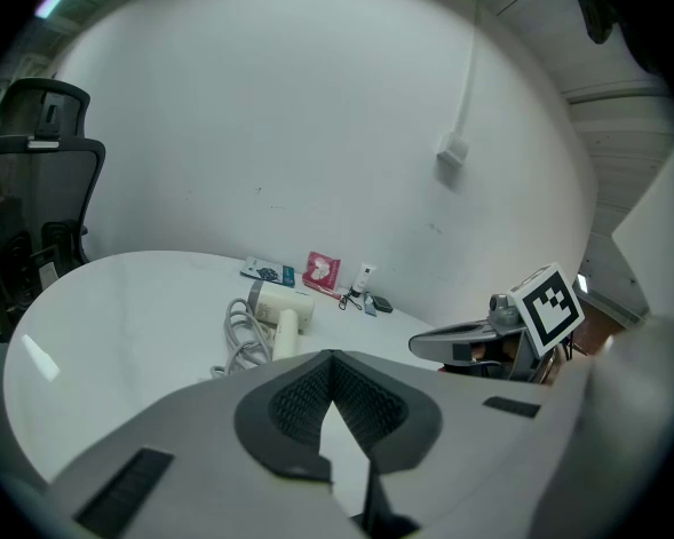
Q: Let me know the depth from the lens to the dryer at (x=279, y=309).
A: 29.6 cm
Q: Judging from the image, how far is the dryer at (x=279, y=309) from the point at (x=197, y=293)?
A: 19.4 cm
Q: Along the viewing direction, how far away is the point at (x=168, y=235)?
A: 45.1 cm
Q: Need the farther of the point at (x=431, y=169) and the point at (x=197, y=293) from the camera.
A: the point at (x=431, y=169)
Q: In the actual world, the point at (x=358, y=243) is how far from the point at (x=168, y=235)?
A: 67.0 cm
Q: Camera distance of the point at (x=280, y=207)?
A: 48.4 cm
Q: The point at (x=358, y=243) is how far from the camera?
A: 54.2 cm
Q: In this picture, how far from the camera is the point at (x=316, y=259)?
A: 54.2 cm
